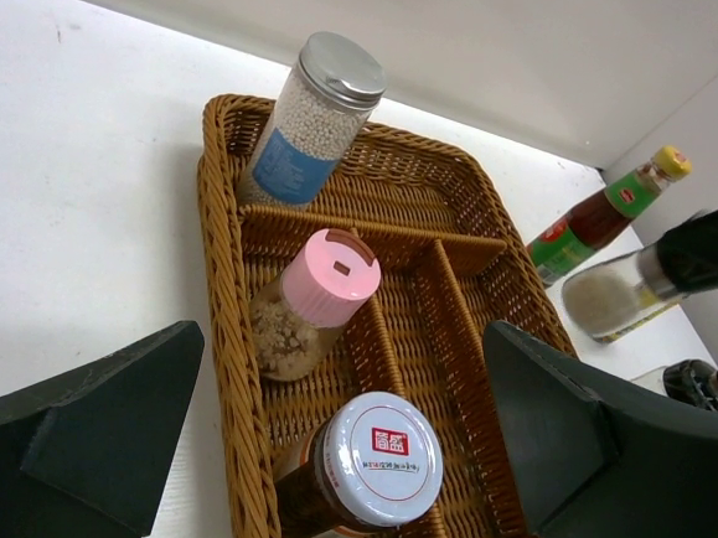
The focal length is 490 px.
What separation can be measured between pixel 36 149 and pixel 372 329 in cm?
27.7

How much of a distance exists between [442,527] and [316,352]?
0.400ft

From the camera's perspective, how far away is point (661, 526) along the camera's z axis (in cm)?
6.3

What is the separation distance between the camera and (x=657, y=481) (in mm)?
62

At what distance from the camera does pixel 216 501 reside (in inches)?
10.81

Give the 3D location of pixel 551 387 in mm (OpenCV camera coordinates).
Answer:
(39, 24, 97)

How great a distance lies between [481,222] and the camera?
0.49 meters

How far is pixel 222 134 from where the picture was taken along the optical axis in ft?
1.19

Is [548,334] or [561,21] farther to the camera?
[561,21]

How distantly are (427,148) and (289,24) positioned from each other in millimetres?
225

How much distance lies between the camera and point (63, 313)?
0.964 feet

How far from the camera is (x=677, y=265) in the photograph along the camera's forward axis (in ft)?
1.17

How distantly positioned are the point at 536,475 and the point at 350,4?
56.3 cm

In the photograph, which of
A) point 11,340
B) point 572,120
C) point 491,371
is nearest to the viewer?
point 491,371

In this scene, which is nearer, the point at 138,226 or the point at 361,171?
the point at 138,226

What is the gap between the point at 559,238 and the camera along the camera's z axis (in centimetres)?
50.4

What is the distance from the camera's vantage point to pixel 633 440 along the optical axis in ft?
0.22

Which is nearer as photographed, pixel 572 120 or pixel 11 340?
pixel 11 340

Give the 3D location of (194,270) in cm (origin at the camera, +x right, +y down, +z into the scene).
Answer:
(-12.1, 0.1, 35.4)

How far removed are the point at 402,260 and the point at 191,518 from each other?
259 millimetres

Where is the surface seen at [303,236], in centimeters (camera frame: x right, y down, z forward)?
(-4.3, -2.5, 37.2)

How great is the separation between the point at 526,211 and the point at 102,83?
1.652 feet

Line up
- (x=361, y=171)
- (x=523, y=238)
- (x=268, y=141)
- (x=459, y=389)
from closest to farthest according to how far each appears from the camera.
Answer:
(x=268, y=141) → (x=459, y=389) → (x=361, y=171) → (x=523, y=238)
